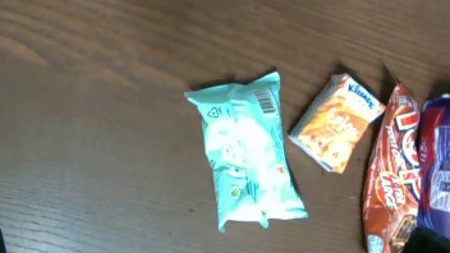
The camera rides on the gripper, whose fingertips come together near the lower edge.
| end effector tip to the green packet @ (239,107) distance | 25cm |
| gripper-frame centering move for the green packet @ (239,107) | 3cm right; 8cm down |
